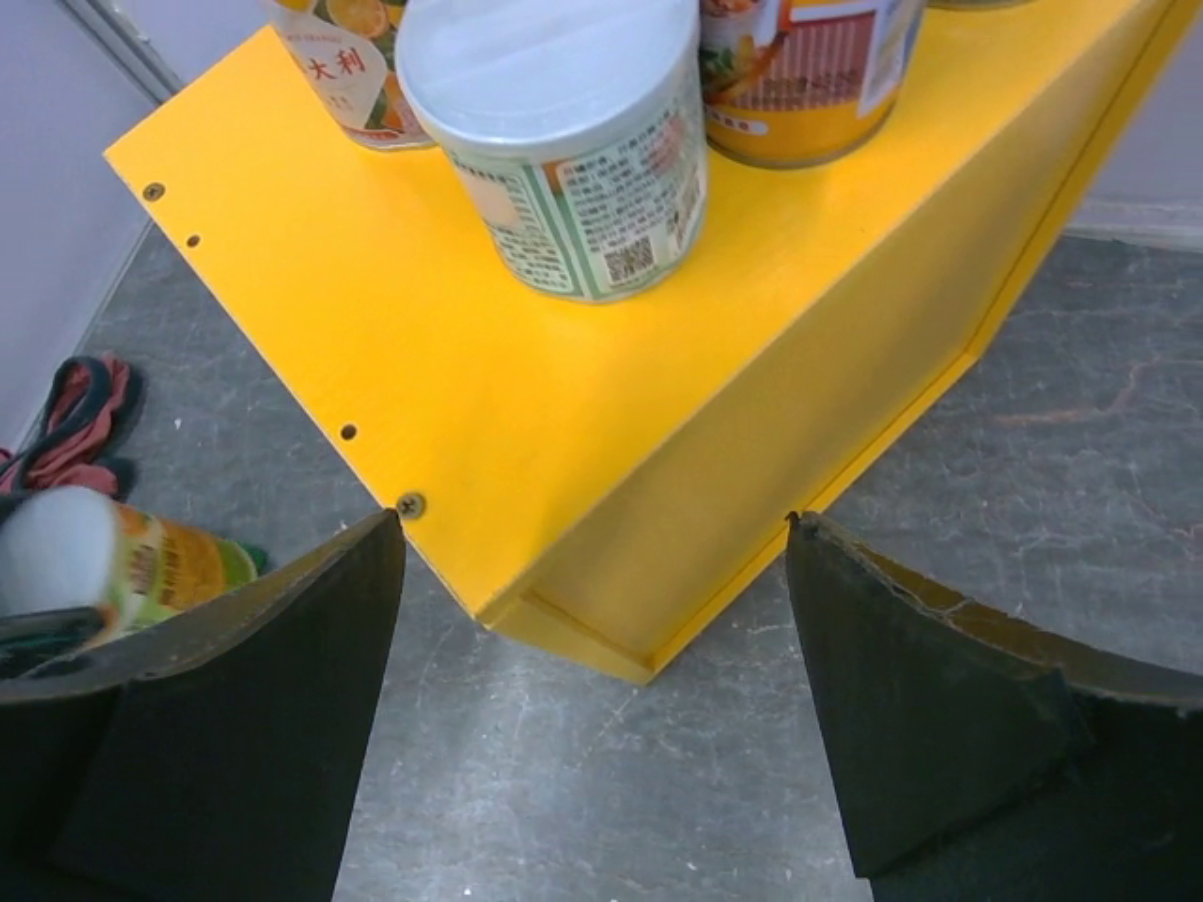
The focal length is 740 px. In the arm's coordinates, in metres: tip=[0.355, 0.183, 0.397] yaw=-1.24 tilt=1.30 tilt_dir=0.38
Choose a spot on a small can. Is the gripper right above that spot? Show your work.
Small can: pixel (566, 153)
Where the gripper would land: (701, 697)
Gap right in the image ≈ 0.000 m
Gap up in the image ≈ 0.074 m
Image right, in the arm's axes = (cos(yaw), sin(yaw)) = (cos(-1.24), sin(-1.24)) = (0.325, -0.946)
Image up, in the arm's axes = (-sin(yaw), cos(yaw)) = (0.946, 0.325)
Move = gap right * image right + gap up * image up = 0.000 * (0.325, -0.946) + 0.074 * (0.946, 0.325) = (0.070, 0.024) m
Target = tip + move = (0.355, 0.183) + (0.070, 0.024) = (0.425, 0.207) m
Length of the move = sqrt(0.070^2 + 0.024^2) = 0.074 m
Lined up (within 0.02 m)? 0.074 >= 0.02, so no
